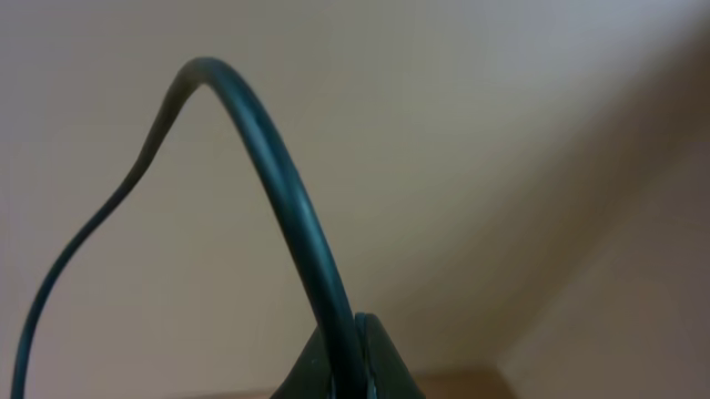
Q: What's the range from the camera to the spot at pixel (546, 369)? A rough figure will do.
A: 63 cm
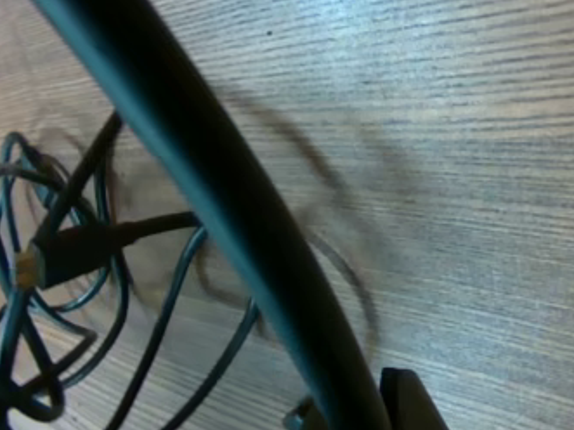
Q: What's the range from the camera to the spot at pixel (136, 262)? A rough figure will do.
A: 33 cm
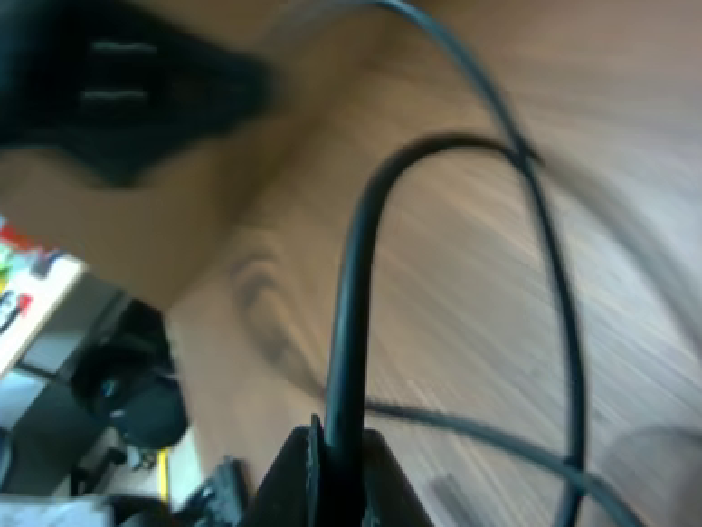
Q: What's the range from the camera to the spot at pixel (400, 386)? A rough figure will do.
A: 52 cm
